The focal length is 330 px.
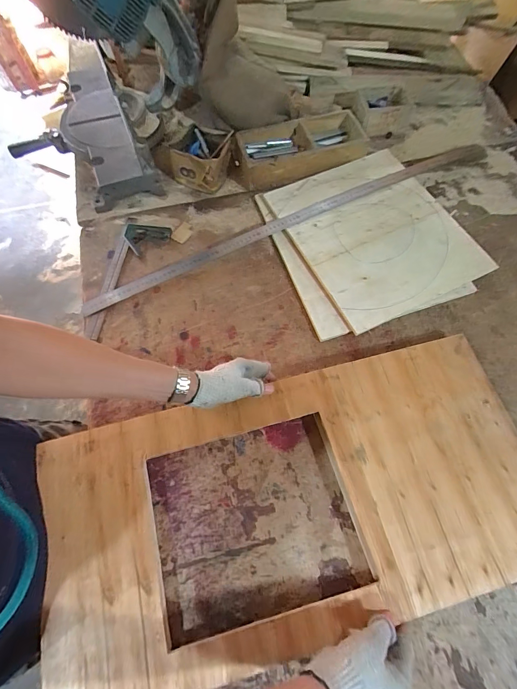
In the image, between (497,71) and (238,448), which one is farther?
(497,71)

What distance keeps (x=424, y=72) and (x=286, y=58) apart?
1.089 feet

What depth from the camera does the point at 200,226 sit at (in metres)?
0.733

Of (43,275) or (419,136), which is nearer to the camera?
(419,136)

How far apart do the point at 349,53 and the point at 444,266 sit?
580 millimetres

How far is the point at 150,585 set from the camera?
0.446 meters

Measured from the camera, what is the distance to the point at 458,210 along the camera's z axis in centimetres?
70.9

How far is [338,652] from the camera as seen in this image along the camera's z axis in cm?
38.2

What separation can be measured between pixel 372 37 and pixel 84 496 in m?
1.120

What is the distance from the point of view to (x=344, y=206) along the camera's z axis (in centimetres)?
70.7

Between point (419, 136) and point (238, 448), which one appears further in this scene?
point (419, 136)

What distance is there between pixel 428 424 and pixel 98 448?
1.709 ft

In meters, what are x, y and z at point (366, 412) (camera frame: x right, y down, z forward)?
(0.173, 0.109, 0.534)

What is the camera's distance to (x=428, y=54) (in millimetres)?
802

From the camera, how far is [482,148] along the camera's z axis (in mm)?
760

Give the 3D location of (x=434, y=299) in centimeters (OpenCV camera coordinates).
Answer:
(33.1, -8.6, 62.6)

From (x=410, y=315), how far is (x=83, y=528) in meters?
0.644

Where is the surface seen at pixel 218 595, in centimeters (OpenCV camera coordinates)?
(-5.6, 35.5, 47.0)

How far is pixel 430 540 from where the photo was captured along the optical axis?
0.469 meters

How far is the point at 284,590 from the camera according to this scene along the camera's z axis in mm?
470

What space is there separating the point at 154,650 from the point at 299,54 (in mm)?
1147

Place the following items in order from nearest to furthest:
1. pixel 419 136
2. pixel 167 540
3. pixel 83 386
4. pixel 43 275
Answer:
1. pixel 83 386
2. pixel 167 540
3. pixel 419 136
4. pixel 43 275

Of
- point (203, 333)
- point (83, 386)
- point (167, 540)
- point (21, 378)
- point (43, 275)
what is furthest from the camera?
point (43, 275)
